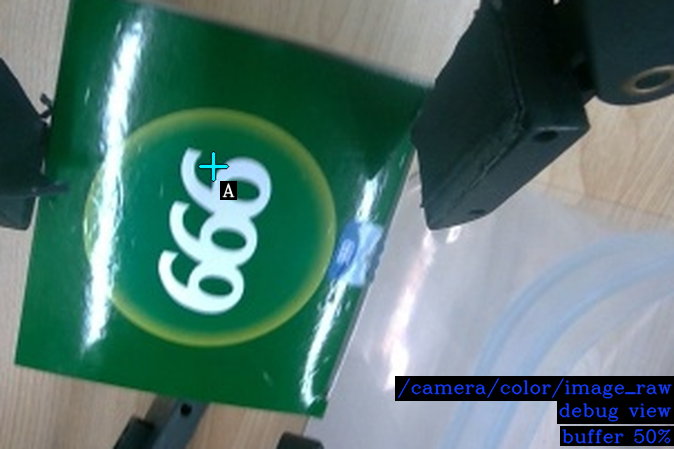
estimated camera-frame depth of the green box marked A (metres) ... 0.092
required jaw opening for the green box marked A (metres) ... 0.065
